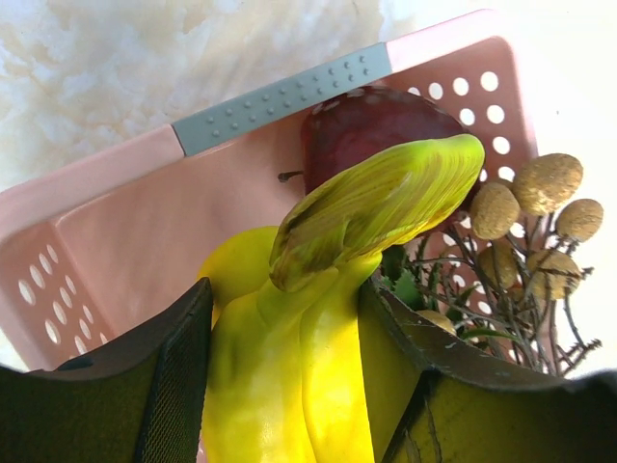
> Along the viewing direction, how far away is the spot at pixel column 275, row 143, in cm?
Approximately 22 centimeters
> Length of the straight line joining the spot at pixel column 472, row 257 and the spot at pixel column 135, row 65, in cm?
Approximately 18 centimeters
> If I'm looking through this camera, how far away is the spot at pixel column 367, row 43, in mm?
Approximately 236 millimeters
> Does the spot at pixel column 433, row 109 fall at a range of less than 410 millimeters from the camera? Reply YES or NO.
YES
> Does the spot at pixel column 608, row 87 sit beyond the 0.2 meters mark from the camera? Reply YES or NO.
YES
